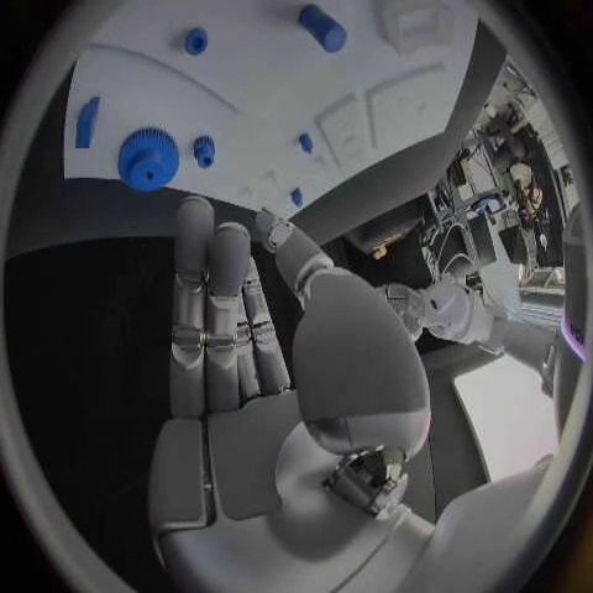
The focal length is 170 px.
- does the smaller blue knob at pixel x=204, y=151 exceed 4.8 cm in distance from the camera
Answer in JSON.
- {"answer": true}
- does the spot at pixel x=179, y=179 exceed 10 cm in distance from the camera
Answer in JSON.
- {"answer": true}
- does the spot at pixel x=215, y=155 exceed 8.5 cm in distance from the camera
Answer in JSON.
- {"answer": true}
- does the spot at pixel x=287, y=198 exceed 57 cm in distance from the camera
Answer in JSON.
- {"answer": false}
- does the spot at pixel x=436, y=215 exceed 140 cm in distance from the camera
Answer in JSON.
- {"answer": false}
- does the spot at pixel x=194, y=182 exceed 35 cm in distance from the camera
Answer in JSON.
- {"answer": false}
